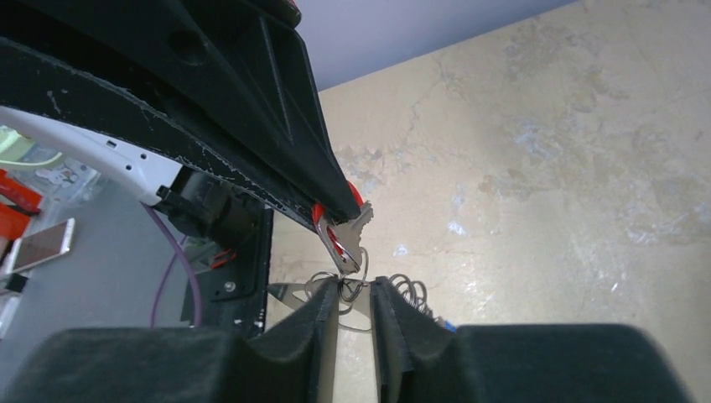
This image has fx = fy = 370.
Pixel <299, 185> vs pixel <43, 156>: is the first one nearer the camera? Yes or no?
yes
what is distance of pixel <160, 269> to the camera
[mm] Number only.
553
Is it pixel <147, 253> or pixel <249, 255> that's closer to the camera?
pixel <249, 255>
Depth reading at pixel <130, 317> in mm? Number only.
525
